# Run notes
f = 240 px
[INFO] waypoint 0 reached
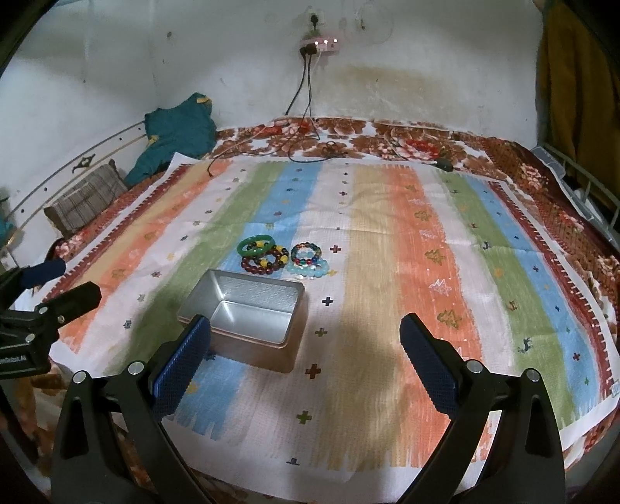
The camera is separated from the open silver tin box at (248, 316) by 32.7 cm.
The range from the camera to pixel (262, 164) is 77.0 cm.
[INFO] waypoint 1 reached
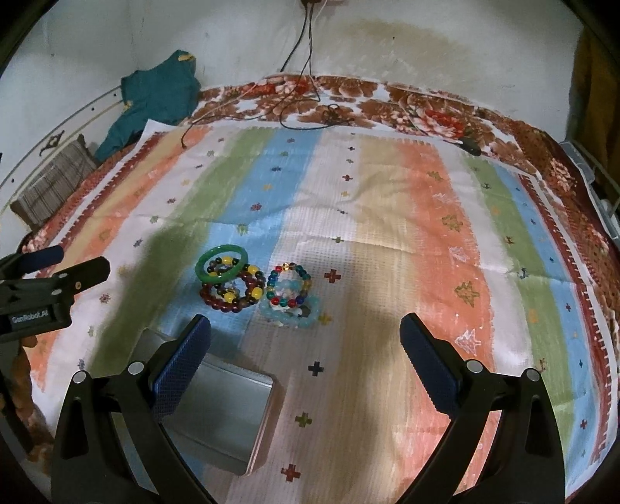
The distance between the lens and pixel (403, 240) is 32.9 cm.
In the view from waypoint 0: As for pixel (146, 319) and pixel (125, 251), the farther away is pixel (125, 251).
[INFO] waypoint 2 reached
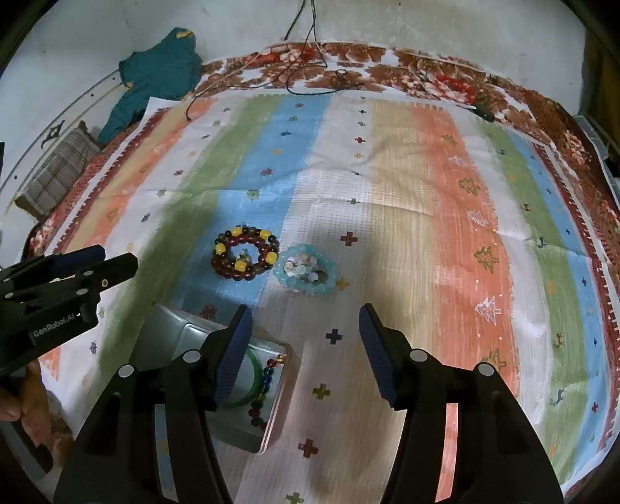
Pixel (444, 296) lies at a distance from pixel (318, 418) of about 18.5 cm.
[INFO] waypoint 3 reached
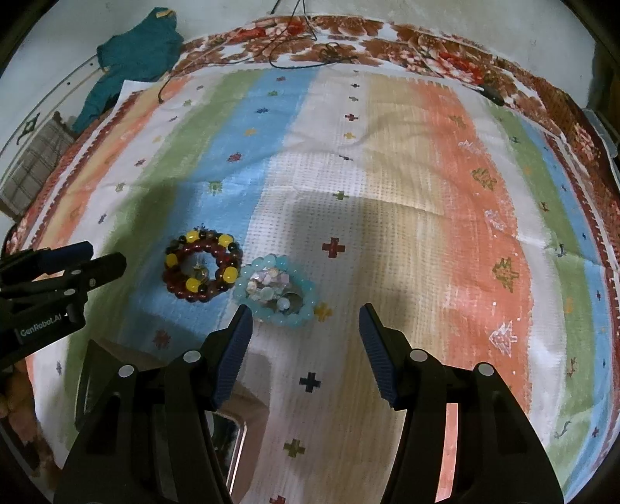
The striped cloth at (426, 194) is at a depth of 23.3 cm.
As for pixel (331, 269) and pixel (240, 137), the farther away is pixel (240, 137).
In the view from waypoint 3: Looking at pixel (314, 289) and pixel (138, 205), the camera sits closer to pixel (314, 289).
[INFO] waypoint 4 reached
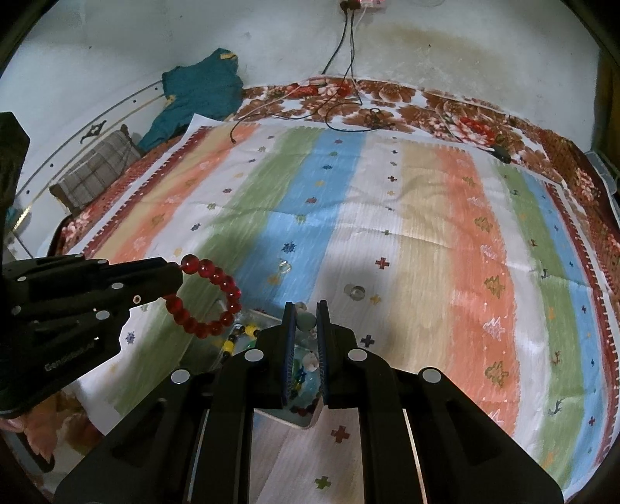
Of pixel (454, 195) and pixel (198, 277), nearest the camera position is pixel (198, 277).
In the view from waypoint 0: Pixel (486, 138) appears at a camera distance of 79.8 cm.
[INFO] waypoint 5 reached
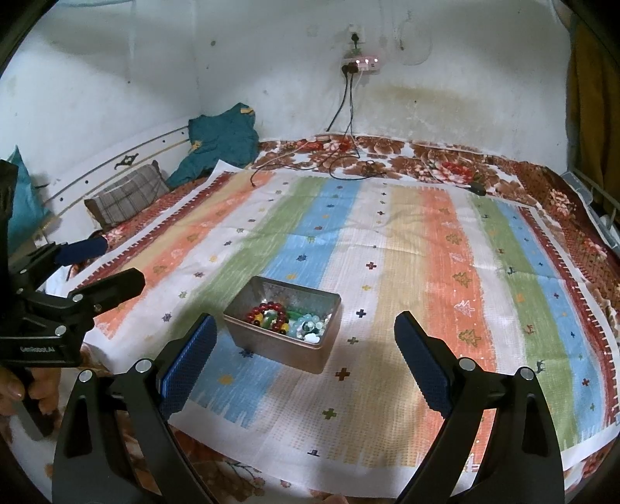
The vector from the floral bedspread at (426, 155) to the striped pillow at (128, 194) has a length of 124.9 cm.
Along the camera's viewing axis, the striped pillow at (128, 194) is 74.0 cm out.
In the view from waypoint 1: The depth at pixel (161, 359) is 7.0 cm.
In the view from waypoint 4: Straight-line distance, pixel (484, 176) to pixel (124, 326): 81.0 cm.
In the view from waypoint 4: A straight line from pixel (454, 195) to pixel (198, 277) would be 49.3 cm long.
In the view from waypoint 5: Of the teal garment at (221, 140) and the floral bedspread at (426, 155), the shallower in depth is the floral bedspread.
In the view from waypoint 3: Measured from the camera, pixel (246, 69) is 43.3 cm away.
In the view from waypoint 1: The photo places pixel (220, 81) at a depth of 80.9 cm.
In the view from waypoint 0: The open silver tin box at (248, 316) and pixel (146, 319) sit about 18.4 cm from each other.
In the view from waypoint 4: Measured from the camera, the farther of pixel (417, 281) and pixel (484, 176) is pixel (484, 176).
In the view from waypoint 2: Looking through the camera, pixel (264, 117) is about 46.5 cm away.
